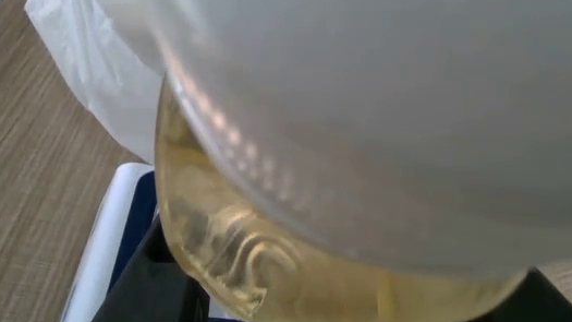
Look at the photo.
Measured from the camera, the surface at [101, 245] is 180 mm away.
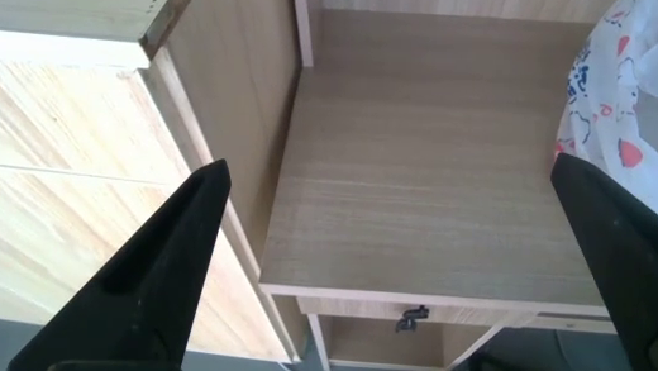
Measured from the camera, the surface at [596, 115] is 428 mm away.
